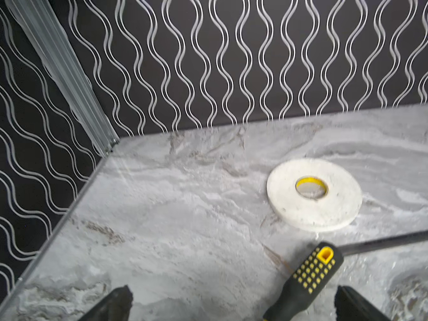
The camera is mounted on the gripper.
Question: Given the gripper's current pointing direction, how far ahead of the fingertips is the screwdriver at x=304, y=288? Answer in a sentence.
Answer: The screwdriver at x=304, y=288 is 6.2 cm ahead.

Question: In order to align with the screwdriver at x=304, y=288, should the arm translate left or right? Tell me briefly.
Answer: Right, as far as I can tell.

